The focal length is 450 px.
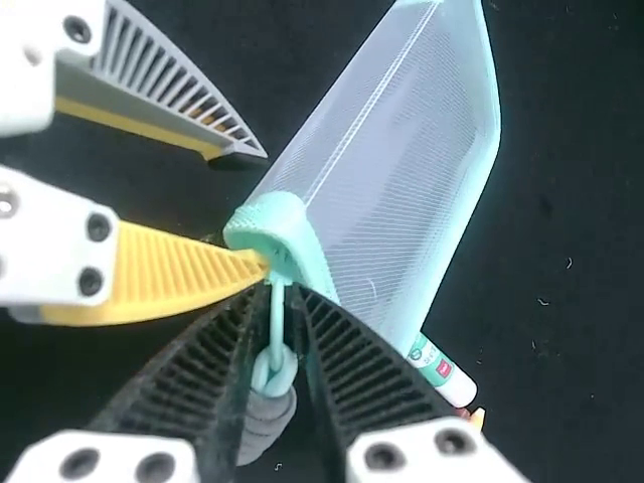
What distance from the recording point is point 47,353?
0.222 meters

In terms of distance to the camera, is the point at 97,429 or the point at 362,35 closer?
the point at 97,429

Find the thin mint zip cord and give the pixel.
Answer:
(274,333)

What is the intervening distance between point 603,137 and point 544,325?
0.139 metres

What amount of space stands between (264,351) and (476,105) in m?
0.224

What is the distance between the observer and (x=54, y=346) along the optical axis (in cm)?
22.3

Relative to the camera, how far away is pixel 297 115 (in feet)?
0.855

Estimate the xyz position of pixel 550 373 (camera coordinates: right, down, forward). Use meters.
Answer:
(0.147, 0.087, 0.300)

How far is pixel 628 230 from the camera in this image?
0.322 metres

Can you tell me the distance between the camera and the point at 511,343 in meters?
0.293

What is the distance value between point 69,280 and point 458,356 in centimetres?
24.3

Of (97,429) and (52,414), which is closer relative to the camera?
(97,429)

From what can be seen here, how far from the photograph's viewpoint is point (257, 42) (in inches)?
10.03

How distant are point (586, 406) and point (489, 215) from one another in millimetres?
146

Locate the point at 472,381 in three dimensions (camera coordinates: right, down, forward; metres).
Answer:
(0.088, 0.085, 0.278)

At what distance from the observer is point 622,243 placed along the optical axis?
32.0 cm

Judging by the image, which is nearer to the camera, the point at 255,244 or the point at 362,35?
the point at 255,244

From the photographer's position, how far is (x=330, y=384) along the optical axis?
96mm
